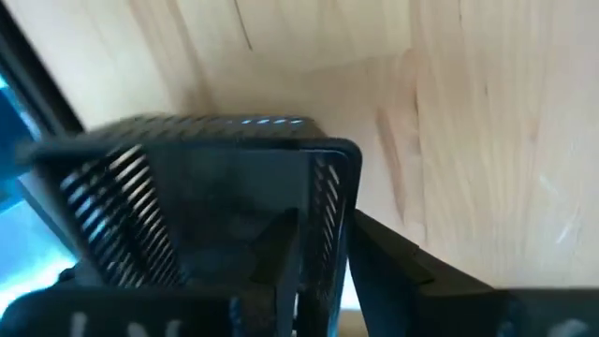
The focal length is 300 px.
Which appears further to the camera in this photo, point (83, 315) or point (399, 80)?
point (399, 80)

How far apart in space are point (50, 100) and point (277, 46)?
12.6 cm

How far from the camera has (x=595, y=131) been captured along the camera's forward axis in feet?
0.350

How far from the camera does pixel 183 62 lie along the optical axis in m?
0.131

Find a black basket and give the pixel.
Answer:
(216, 197)

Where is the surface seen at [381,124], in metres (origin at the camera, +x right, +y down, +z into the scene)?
(0.035, -0.018, 0.125)

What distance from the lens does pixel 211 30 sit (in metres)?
0.122

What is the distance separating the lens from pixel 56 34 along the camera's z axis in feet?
0.452

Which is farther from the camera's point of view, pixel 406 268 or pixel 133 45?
pixel 133 45

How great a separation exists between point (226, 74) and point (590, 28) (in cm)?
12.7

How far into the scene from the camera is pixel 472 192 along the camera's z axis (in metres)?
0.131

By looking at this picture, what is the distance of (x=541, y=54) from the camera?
0.323 ft

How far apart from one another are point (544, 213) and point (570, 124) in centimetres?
4.2

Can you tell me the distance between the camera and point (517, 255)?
0.144m

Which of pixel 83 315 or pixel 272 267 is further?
pixel 272 267

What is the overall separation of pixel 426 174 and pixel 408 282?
0.078m

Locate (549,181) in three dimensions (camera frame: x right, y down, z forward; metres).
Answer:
(0.101, 0.006, 0.120)

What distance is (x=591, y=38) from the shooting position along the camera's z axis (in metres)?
0.094
